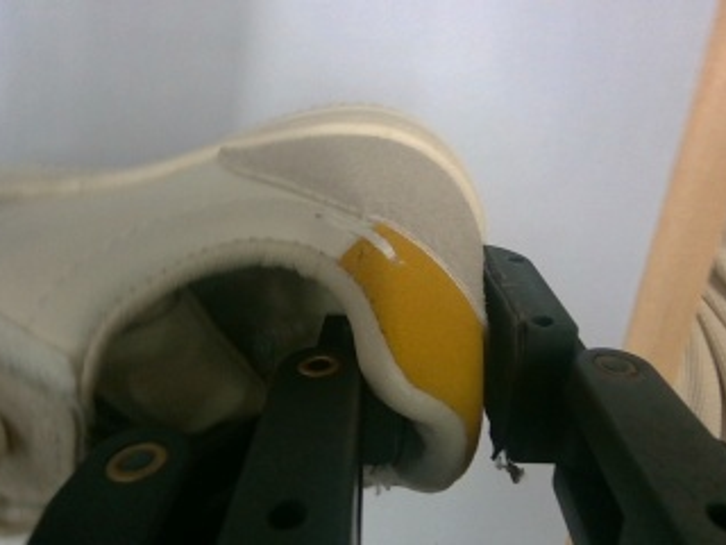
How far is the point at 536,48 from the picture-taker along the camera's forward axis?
14.0cm

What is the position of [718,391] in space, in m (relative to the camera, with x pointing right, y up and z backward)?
(0.180, -0.060, -0.237)

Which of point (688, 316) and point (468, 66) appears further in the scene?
point (688, 316)

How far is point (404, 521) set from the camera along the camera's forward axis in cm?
17.3

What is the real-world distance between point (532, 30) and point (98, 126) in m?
0.125

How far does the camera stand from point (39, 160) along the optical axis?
14.0 centimetres

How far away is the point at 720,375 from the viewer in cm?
23.6

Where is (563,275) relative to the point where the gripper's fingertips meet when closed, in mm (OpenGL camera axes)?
(48, 6, -42)

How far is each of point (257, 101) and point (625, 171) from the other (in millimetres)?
113

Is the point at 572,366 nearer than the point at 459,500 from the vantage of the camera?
Yes

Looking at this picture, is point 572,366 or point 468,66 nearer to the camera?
point 572,366

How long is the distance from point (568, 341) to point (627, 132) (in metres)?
0.105

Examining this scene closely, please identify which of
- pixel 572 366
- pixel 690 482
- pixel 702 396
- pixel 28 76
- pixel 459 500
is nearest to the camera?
pixel 690 482

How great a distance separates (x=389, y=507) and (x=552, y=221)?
0.112 metres

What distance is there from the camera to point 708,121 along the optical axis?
0.169 m

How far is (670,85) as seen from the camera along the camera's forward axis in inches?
5.68

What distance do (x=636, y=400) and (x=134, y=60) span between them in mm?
143

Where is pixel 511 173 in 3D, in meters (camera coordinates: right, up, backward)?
(0.045, 0.030, -0.147)

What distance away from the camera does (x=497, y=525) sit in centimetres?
17.6

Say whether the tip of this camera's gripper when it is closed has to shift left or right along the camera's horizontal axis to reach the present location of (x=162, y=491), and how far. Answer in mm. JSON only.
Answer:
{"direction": "left", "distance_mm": 38}

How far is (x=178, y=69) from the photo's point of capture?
0.449 feet

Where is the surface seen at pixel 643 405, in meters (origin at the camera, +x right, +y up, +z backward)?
(0.036, -0.017, -0.061)

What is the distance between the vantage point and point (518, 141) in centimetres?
14.5

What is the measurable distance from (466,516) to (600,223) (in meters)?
0.113

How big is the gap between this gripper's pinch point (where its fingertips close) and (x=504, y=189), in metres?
0.055

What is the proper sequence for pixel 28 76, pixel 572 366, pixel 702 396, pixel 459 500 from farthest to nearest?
pixel 702 396 > pixel 459 500 > pixel 28 76 > pixel 572 366

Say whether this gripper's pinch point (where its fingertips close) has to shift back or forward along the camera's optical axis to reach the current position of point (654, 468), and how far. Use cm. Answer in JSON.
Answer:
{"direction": "back", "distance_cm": 6.2}
